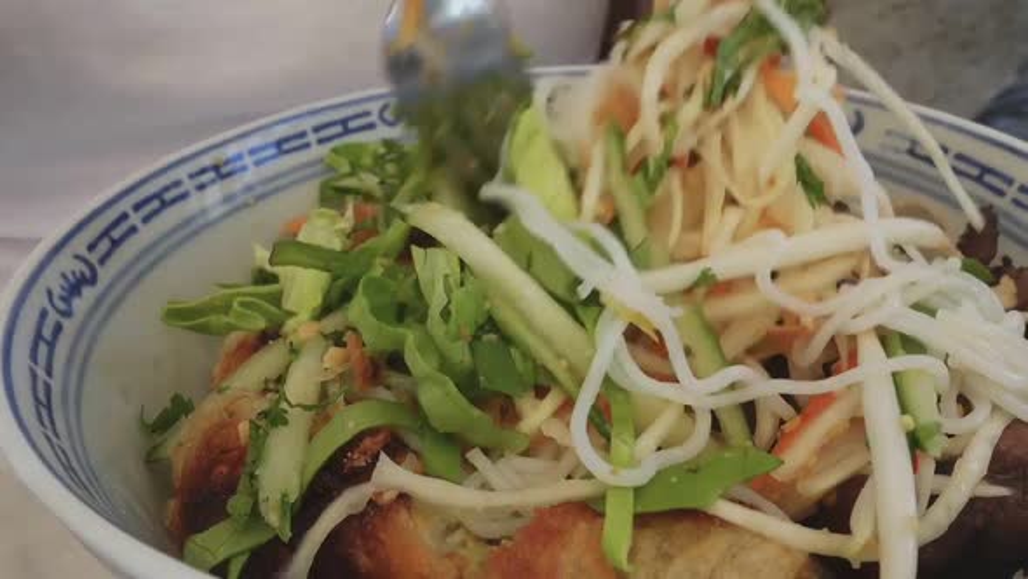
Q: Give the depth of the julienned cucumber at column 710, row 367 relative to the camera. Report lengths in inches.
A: 9.9 inches
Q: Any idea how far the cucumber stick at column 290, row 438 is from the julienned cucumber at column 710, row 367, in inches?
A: 2.9 inches
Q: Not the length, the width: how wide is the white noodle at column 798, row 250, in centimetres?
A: 0.5 centimetres
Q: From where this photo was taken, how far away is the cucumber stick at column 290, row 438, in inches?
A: 10.1 inches
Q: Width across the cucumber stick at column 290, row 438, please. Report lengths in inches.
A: 0.3 inches
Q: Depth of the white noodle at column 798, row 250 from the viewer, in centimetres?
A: 25.6 centimetres
